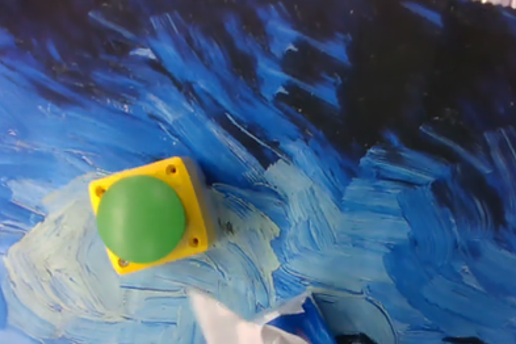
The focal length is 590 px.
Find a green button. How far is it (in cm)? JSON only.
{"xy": [141, 217], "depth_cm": 38.9}
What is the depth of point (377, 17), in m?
0.455
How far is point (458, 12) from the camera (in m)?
0.451
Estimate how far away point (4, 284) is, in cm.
48.9
